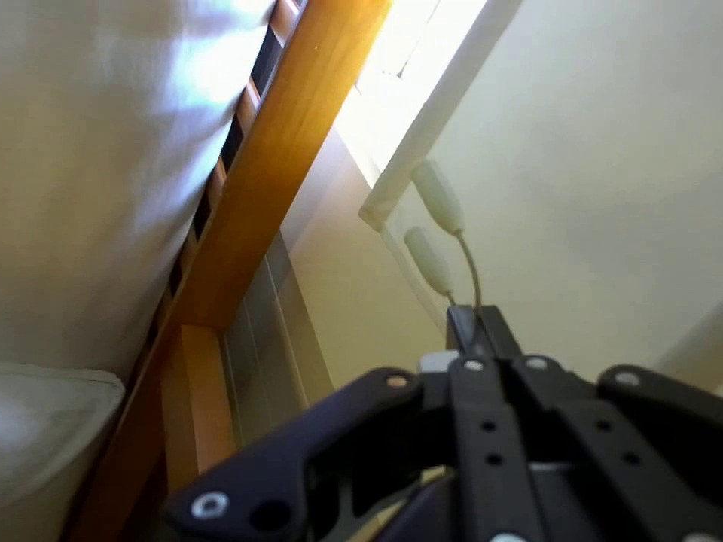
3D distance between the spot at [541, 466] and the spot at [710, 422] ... 3.5 centimeters
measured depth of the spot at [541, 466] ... 9.7 centimeters
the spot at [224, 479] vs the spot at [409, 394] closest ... the spot at [224, 479]
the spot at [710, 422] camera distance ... 10.3 centimeters
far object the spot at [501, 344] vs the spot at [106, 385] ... the spot at [106, 385]
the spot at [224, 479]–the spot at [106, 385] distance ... 70.6 centimeters
